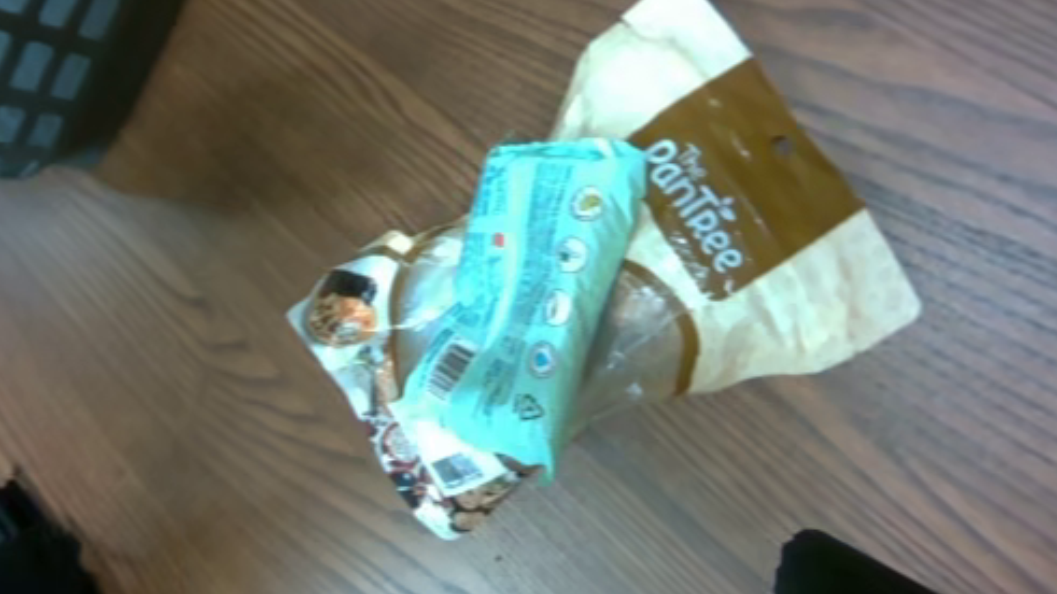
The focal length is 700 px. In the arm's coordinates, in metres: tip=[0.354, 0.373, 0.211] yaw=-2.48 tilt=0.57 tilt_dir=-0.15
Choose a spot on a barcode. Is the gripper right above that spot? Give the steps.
Barcode: pixel (455, 360)
Spot straight below the gripper: (640, 391)
Error right in the image ~ -0.072 m
Error up in the image ~ 0.008 m
Image right, in the arm's axes = (cos(yaw), sin(yaw)) = (cos(-2.48), sin(-2.48)) = (-0.789, -0.614)
Image up, in the arm's axes = (-sin(yaw), cos(yaw)) = (0.614, -0.789)
Move = error right * image right + error up * image up = -0.072 * (-0.789, -0.614) + 0.008 * (0.614, -0.789) = (0.062, 0.038) m
New position = tip + move = (0.354, 0.373) + (0.062, 0.038) = (0.416, 0.411) m
Distance to move = sqrt(0.062**2 + 0.038**2) = 0.073 m
Lined up (within 0.02 m)? 0.073 >= 0.02, so no
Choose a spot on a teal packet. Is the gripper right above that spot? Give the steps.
Teal packet: pixel (491, 384)
Spot straight below the gripper: (640, 391)
Error right in the image ~ -0.052 m
Error up in the image ~ 0.002 m
Image right, in the arm's axes = (cos(yaw), sin(yaw)) = (cos(-2.48), sin(-2.48)) = (-0.789, -0.614)
Image up, in the arm's axes = (-sin(yaw), cos(yaw)) = (0.614, -0.789)
Move = error right * image right + error up * image up = -0.052 * (-0.789, -0.614) + 0.002 * (0.614, -0.789) = (0.042, 0.030) m
New position = tip + move = (0.354, 0.373) + (0.042, 0.030) = (0.396, 0.403) m
Distance to move = sqrt(0.042**2 + 0.030**2) = 0.052 m
Lined up (within 0.02 m)? 0.052 >= 0.02, so no
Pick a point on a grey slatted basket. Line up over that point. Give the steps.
Grey slatted basket: pixel (5, 97)
Spot straight below the gripper: (640, 391)
Error right in the image ~ -0.307 m
Error up in the image ~ 0.133 m
Image right, in the arm's axes = (cos(yaw), sin(yaw)) = (cos(-2.48), sin(-2.48)) = (-0.789, -0.614)
Image up, in the arm's axes = (-sin(yaw), cos(yaw)) = (0.614, -0.789)
Move = error right * image right + error up * image up = -0.307 * (-0.789, -0.614) + 0.133 * (0.614, -0.789) = (0.324, 0.084) m
New position = tip + move = (0.354, 0.373) + (0.324, 0.084) = (0.678, 0.457) m
Distance to move = sqrt(0.324**2 + 0.084**2) = 0.335 m
Lined up before the move (within 0.02 m)? 0.335 >= 0.02, so no
